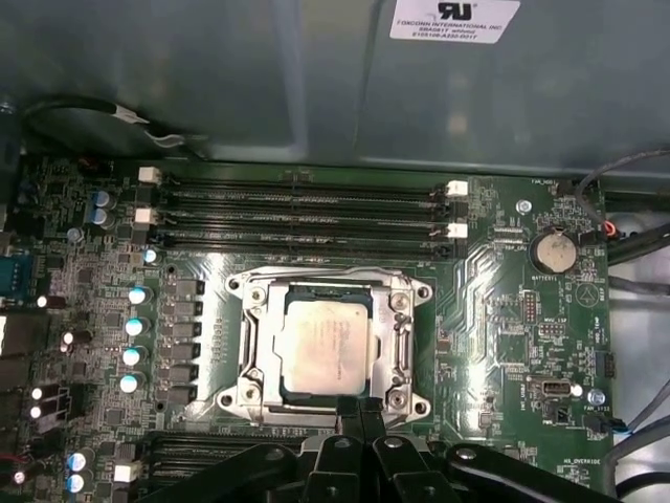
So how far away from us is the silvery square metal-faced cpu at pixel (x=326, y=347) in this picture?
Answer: Approximately 196 millimeters.
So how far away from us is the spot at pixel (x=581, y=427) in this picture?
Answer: Approximately 202 millimeters.
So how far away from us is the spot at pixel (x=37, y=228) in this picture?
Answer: Approximately 204 millimeters.
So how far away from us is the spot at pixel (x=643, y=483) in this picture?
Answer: Approximately 203 millimeters.
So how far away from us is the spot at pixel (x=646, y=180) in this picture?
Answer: Approximately 217 millimeters.
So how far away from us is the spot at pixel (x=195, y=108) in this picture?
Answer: Approximately 169 millimeters.
